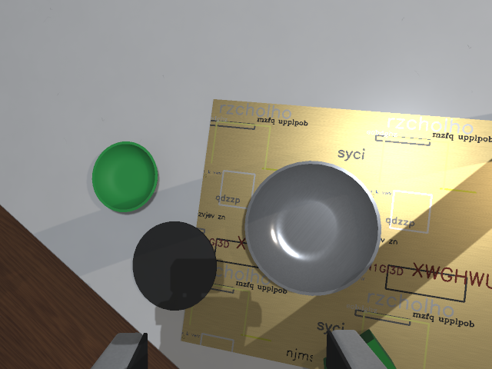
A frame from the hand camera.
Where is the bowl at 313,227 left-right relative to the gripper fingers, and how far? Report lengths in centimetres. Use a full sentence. For the fingers to line up with the bowl at 313,227, the hand should shift 8.4 centimetres right.
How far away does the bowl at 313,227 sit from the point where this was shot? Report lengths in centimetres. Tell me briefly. The depth of the bowl at 313,227 is 36.4 centimetres.
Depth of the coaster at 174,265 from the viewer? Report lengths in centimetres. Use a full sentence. Seen from the camera, the coaster at 174,265 lies at a depth of 38.8 centimetres.
